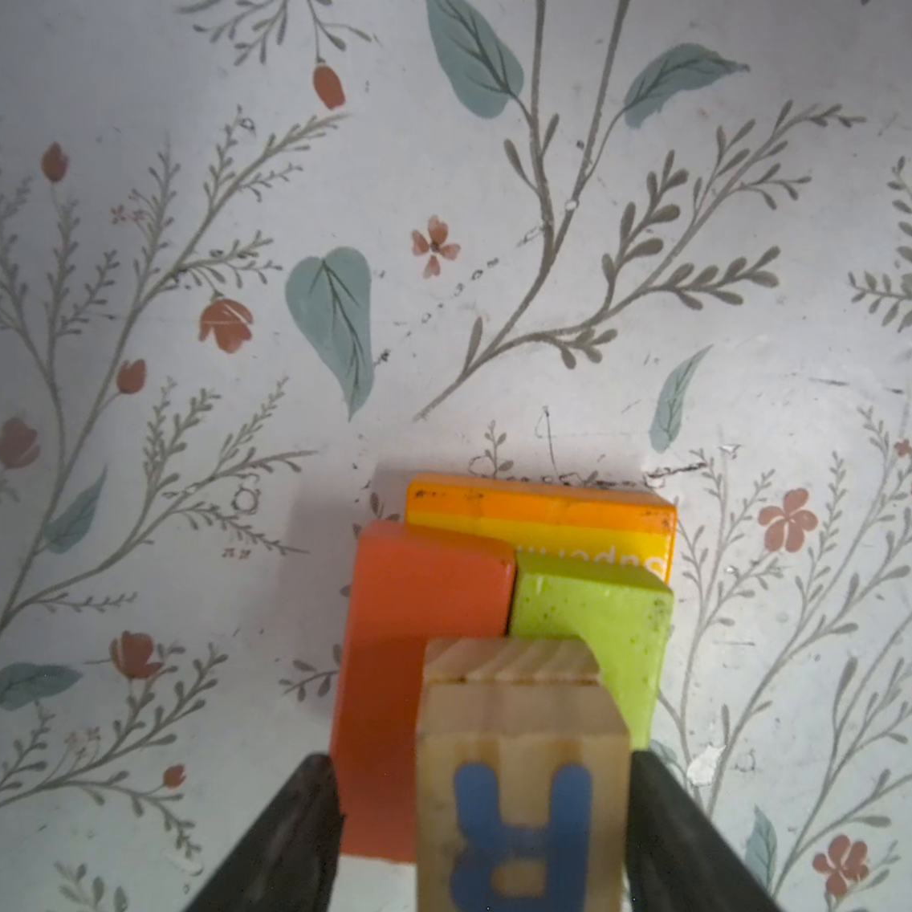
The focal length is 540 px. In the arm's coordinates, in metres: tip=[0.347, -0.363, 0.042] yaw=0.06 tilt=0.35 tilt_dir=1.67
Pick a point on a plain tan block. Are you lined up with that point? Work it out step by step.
Plain tan block: at (524, 730)
Where the gripper would land: (482, 789)
Gap right in the image ≈ 0.006 m
Gap up in the image ≈ 0.021 m
Image right, in the arm's axes = (cos(yaw), sin(yaw)) = (cos(0.06), sin(0.06)) = (0.998, 0.060)
Image up, in the arm's axes = (-sin(yaw), cos(yaw)) = (-0.060, 0.998)
Move = gap right · image right + gap up · image up = 0.006 · (0.998, 0.060) + 0.021 · (-0.060, 0.998) = (0.005, 0.021) m
Target = tip + move = (0.347, -0.363) + (0.005, 0.021) = (0.352, -0.342) m
Length of the move = √(0.005² + 0.021²) = 0.022 m
Lined up (within 0.02 m)? 0.022 ≥ 0.02, so no
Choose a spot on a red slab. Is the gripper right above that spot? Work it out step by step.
Red slab: at (433, 584)
Where the gripper would land: (482, 789)
Gap right in the image ≈ -0.009 m
Gap up in the image ≈ 0.032 m
Image right, in the arm's axes = (cos(yaw), sin(yaw)) = (cos(0.06), sin(0.06)) = (0.998, 0.060)
Image up, in the arm's axes = (-sin(yaw), cos(yaw)) = (-0.060, 0.998)
Move = gap right · image right + gap up · image up = -0.009 · (0.998, 0.060) + 0.032 · (-0.060, 0.998) = (-0.011, 0.031) m
Target = tip + move = (0.347, -0.363) + (-0.011, 0.031) = (0.336, -0.332) m
Length of the move = √((-0.011)² + 0.031²) = 0.033 m
Lined up (within 0.02 m)? 0.033 ≥ 0.02, so no
